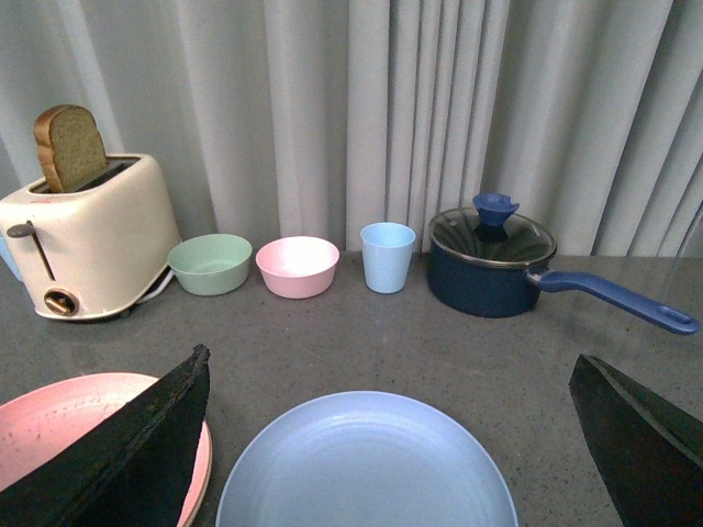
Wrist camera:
(1) How much more forward travel do the fingers need to be level with the pink plate at pixel (55, 417) in inches?
Solution: 8.0 inches
(2) In the gripper's own coordinates, how far up or down is the blue plate at pixel (368, 467) from its approach axis in inches?
Solution: Down: 10.7 inches
(3) Tell me whether the hand should shift up or down, as the wrist camera sees it, to point at the pink plate at pixel (55, 417).
Solution: Down
(4) Work out how far left or right the pink plate at pixel (55, 417) is from the claw. Answer in inches.
Solution: Left: 11.3 inches
(5) camera to the blue plate at pixel (368, 467) distance pls
Answer in inches.
Solution: 15.0 inches
